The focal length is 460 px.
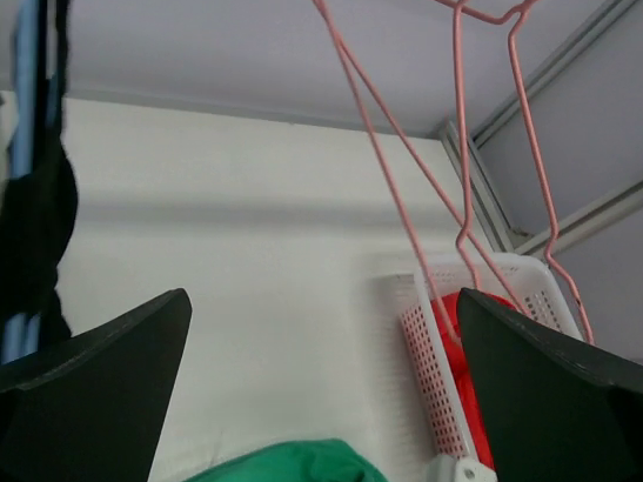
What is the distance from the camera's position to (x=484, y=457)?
509 millimetres

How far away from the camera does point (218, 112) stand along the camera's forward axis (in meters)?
0.705

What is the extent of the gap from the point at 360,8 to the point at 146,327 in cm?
62.9

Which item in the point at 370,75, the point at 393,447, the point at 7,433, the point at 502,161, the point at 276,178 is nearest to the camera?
the point at 7,433

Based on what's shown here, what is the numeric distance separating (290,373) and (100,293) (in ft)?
0.759

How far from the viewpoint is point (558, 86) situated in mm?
835

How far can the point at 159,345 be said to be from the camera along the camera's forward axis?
4.91 inches

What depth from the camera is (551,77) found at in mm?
835

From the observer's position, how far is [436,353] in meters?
0.520

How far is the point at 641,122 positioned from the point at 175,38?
707 mm

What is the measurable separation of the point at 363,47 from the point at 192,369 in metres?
0.518

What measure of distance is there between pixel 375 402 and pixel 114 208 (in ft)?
1.306

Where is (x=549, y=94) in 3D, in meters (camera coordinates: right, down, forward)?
(0.425, -0.273, 0.851)

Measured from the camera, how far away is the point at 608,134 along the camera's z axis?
0.760m

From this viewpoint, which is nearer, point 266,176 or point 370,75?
point 266,176

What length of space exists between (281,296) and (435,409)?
23.7 cm

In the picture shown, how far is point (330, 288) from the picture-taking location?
63.0cm

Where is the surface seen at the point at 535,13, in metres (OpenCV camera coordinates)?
(0.340, -0.362, 0.726)

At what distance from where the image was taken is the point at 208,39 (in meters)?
0.616

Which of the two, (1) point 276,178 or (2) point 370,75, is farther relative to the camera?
(2) point 370,75

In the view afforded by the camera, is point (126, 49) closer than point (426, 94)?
Yes

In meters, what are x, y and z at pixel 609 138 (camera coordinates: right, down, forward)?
(0.480, -0.171, 0.758)

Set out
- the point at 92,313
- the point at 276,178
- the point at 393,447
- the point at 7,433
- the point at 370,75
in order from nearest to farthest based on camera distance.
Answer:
the point at 7,433, the point at 92,313, the point at 393,447, the point at 276,178, the point at 370,75
